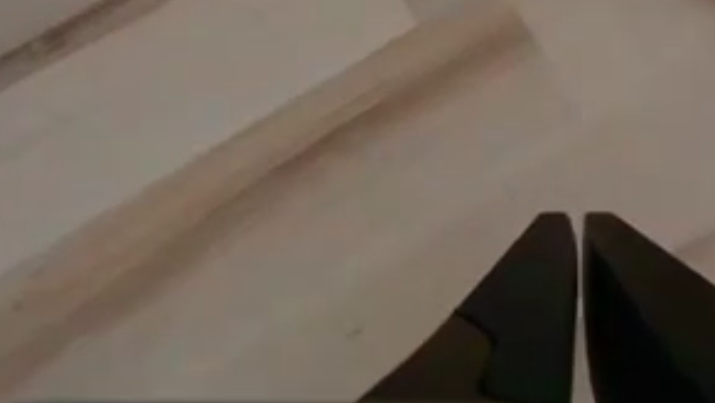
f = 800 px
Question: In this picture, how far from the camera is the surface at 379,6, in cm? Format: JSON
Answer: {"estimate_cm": 22.7}

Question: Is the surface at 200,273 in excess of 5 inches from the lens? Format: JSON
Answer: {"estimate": true}

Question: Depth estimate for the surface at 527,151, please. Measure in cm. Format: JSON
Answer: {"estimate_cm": 21.9}

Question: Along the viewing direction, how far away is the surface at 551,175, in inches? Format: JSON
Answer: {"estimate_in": 8.6}

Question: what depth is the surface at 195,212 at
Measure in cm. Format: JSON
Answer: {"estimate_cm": 22.9}

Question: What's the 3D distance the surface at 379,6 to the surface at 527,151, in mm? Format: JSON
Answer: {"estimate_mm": 59}

